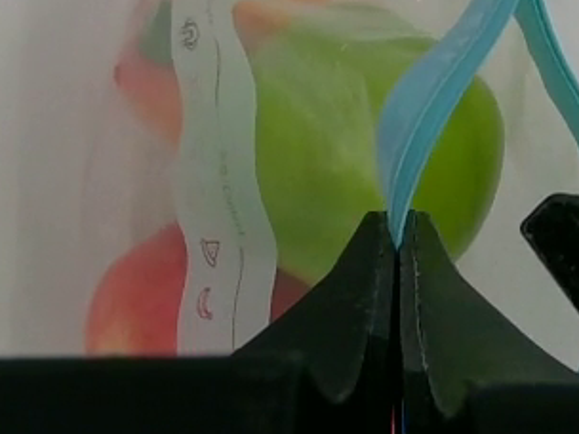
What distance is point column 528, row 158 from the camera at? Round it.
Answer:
0.36 m
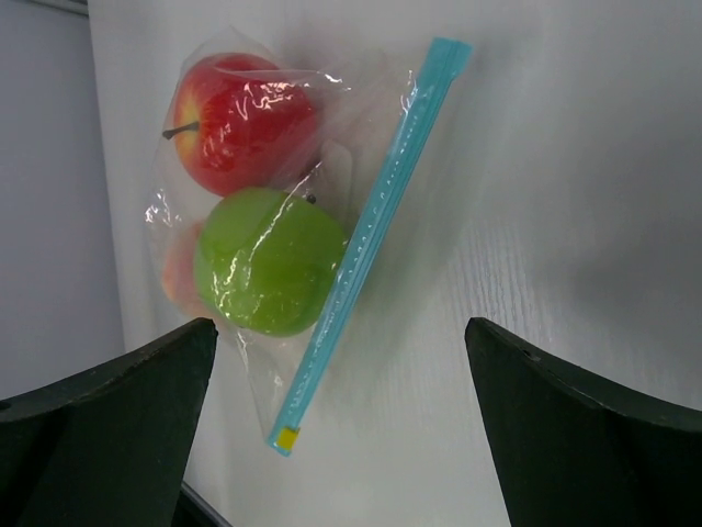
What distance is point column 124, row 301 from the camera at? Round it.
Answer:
0.66 m
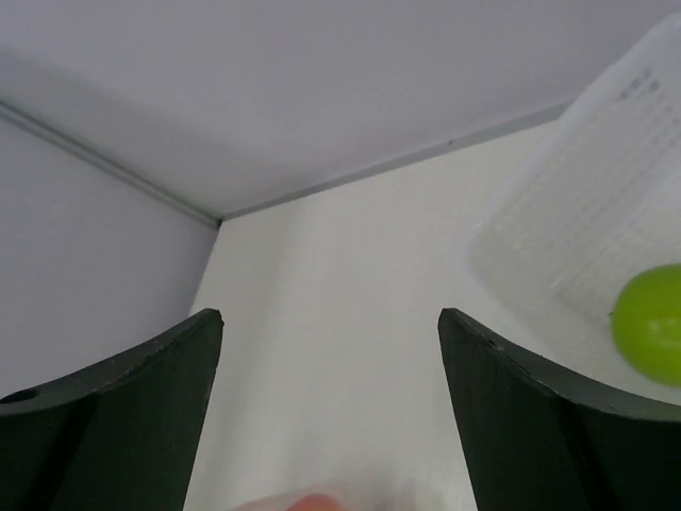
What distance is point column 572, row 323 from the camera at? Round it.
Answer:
0.36 m
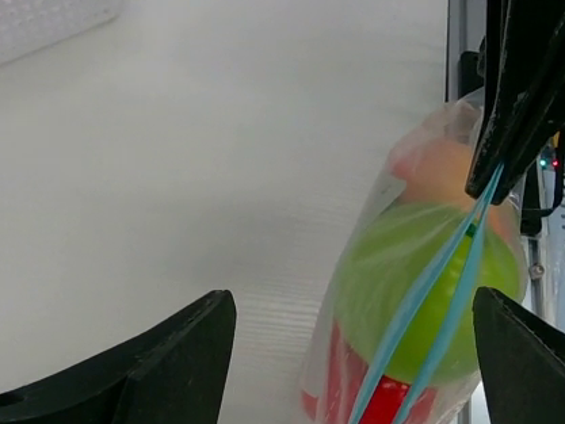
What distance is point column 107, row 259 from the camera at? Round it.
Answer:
0.40 m
